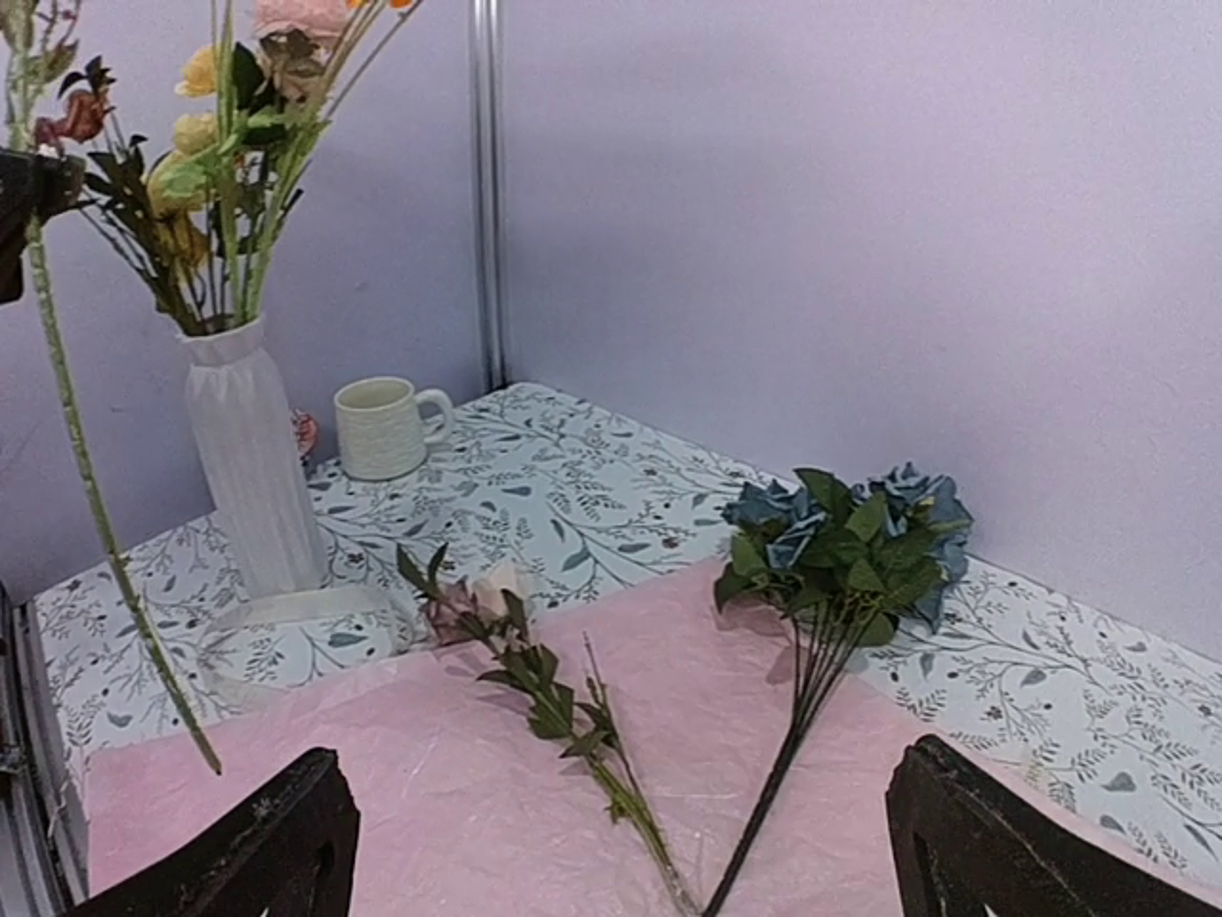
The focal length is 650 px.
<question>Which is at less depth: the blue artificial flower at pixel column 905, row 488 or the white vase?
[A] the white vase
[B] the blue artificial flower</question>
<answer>A</answer>
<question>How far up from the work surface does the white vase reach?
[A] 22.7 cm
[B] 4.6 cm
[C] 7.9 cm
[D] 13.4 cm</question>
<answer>A</answer>
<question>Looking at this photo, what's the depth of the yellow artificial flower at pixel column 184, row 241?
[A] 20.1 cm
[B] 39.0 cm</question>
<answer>B</answer>
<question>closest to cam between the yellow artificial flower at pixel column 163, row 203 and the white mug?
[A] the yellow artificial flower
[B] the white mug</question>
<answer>A</answer>
